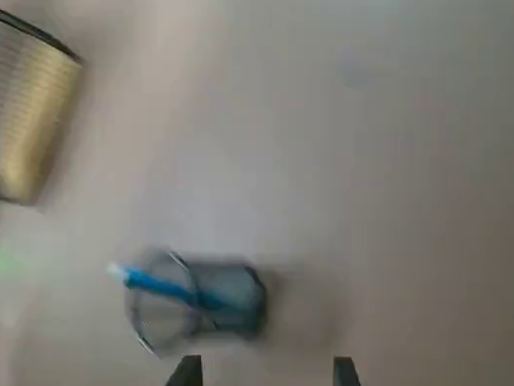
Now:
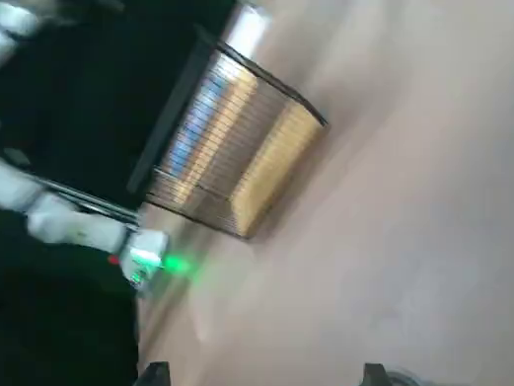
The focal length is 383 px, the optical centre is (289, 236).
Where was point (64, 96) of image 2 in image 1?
out of view
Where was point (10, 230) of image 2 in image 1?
out of view
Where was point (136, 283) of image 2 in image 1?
out of view
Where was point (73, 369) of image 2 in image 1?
out of view
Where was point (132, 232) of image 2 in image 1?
out of view
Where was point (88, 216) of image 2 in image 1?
out of view
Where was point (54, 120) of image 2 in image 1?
out of view
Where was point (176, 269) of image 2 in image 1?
out of view
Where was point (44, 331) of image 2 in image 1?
out of view
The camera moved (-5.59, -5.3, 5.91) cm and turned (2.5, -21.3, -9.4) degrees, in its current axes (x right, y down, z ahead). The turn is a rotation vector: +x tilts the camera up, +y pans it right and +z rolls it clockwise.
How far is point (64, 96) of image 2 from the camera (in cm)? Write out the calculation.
Same point in image 1: out of view, so can't triangulate
Depth ≈ 150.8 cm
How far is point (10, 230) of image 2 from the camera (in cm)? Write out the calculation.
Same point in image 1: out of view, so can't triangulate
Depth ≈ 120.9 cm
